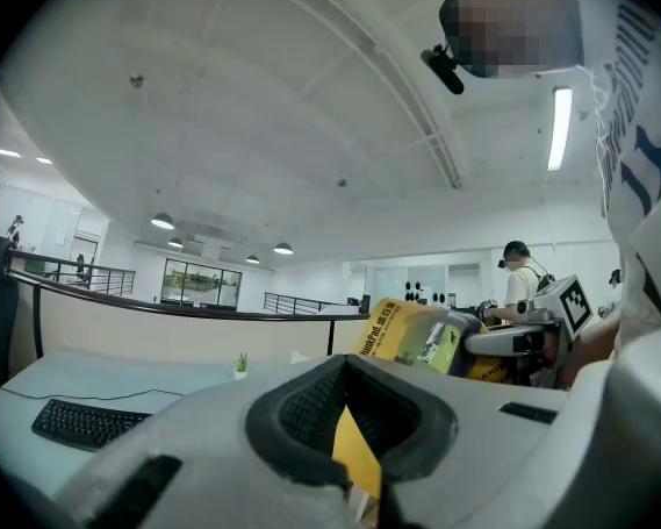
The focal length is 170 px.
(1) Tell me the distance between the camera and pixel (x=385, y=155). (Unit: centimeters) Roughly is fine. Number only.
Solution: 274
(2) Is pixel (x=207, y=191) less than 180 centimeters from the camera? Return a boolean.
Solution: False
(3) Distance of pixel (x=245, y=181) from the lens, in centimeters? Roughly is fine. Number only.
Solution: 378
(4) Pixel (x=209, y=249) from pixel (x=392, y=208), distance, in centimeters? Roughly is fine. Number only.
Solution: 630
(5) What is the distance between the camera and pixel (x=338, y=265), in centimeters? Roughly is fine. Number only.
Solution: 522
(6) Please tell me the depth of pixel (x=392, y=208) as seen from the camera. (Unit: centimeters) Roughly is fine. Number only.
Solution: 378
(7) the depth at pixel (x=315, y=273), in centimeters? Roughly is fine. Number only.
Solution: 588
